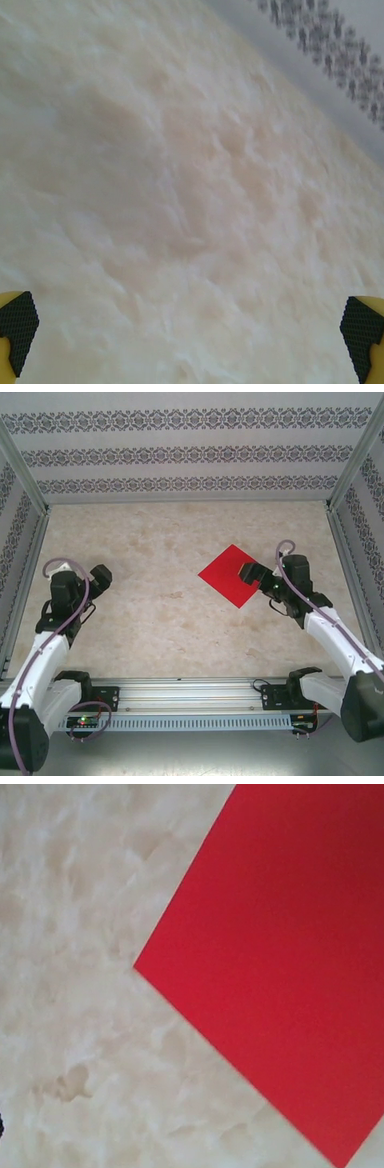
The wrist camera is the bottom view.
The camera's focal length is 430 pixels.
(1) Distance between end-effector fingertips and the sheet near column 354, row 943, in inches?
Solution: 6.1in
